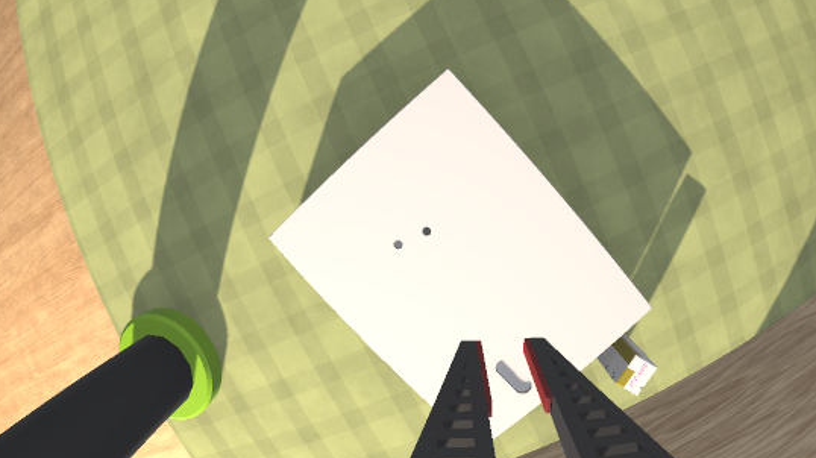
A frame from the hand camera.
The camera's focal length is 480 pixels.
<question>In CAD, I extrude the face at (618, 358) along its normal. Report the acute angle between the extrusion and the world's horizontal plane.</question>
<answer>Around 0°.</answer>
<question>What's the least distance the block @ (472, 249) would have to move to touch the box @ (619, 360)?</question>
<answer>Around 1.4 cm.</answer>
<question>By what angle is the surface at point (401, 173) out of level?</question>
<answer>Around 0°.</answer>
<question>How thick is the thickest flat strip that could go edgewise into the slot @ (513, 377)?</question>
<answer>Around 1.1 cm.</answer>
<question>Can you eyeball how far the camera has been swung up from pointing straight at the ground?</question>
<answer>Around 10°.</answer>
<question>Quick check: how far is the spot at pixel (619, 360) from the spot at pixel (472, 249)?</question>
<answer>Around 12.2 cm.</answer>
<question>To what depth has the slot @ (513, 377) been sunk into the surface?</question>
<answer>Around 0.3 cm.</answer>
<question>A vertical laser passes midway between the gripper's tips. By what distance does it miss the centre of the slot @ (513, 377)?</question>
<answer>Around 8.3 cm.</answer>
